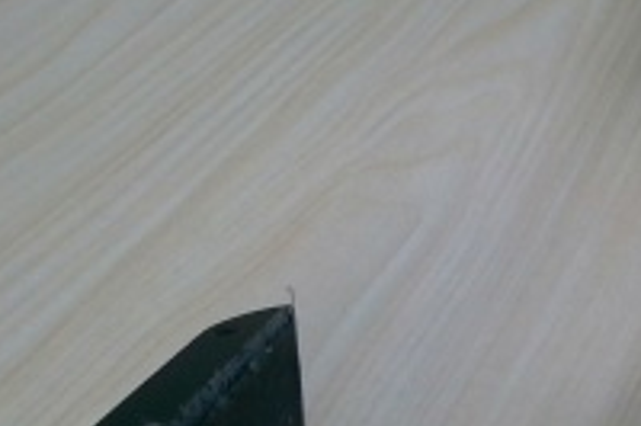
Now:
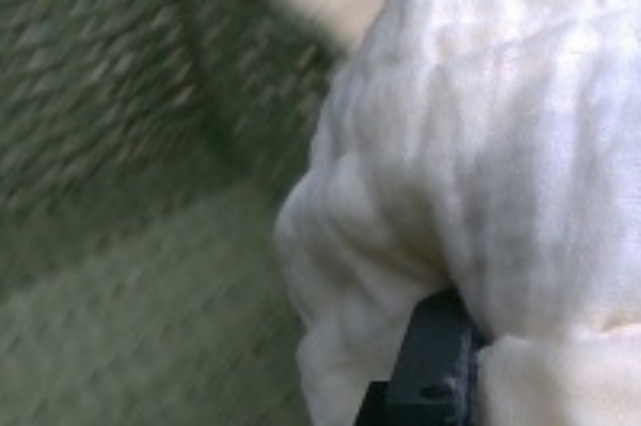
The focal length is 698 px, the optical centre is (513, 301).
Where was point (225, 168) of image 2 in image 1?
out of view
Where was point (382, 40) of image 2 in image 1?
out of view
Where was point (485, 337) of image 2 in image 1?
moved
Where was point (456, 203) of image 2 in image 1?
out of view
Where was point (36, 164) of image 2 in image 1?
out of view
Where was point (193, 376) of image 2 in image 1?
out of view
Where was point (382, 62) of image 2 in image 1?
out of view
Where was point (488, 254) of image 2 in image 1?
out of view
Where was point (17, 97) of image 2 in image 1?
out of view
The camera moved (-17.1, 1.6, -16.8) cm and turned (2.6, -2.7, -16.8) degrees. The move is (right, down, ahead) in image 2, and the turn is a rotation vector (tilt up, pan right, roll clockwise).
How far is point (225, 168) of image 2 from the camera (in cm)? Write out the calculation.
In image 1: out of view, so can't triangulate
Estimated depth ≈ 32.1 cm
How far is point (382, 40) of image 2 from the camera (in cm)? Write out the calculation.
In image 1: out of view, so can't triangulate
Estimated depth ≈ 11.0 cm
